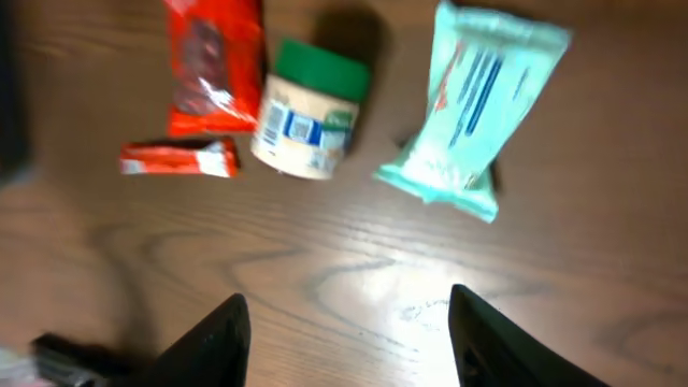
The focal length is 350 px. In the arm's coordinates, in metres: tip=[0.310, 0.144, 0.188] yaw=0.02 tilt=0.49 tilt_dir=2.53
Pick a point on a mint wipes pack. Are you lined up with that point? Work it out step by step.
Mint wipes pack: pixel (472, 108)
Where the gripper would land: (442, 202)
Gap right in the image: about 0.021 m
Gap up in the image: about 0.069 m
Image right, in the arm's axes = (cos(yaw), sin(yaw)) = (cos(0.02), sin(0.02)) = (1.000, 0.020)
Image up, in the arm's axes = (-sin(yaw), cos(yaw)) = (-0.020, 1.000)
Move = gap right * image right + gap up * image up = 0.021 * (1.000, 0.020) + 0.069 * (-0.020, 1.000) = (0.020, 0.069) m
Target = tip + move = (0.310, 0.144) + (0.020, 0.069) = (0.330, 0.213) m
Length of the move = sqrt(0.020^2 + 0.069^2) = 0.072 m
Lined up (within 0.02 m)? 0.072 >= 0.02, so no
